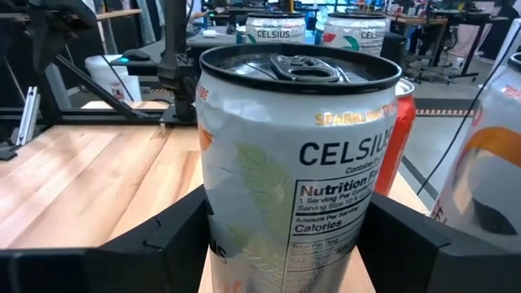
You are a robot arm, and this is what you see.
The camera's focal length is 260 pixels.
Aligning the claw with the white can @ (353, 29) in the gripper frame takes 8 cm to the right and 7 cm up.
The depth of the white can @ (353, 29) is 23 cm.
